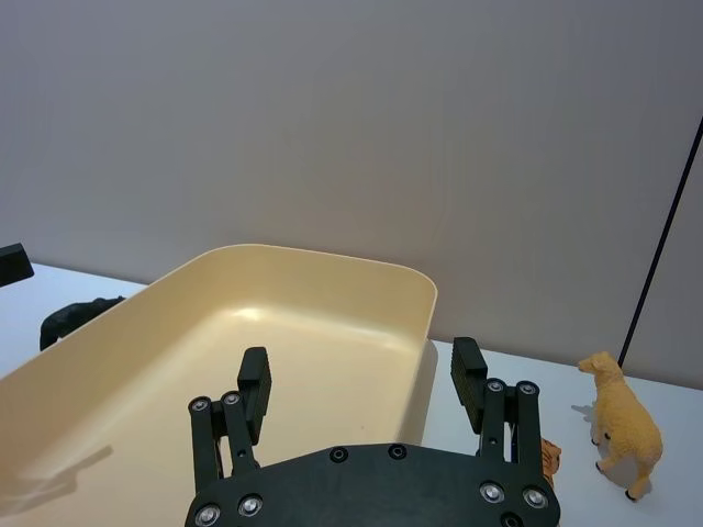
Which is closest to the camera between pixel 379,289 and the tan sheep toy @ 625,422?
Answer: The tan sheep toy @ 625,422
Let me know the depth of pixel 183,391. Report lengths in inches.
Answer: About 14.9 inches
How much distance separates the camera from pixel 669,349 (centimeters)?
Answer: About 41.0 centimeters
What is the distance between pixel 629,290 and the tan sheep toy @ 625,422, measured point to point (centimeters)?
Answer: About 15.0 centimeters
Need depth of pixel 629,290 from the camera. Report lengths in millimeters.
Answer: About 401 millimeters
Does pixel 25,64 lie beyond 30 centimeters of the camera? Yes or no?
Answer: Yes
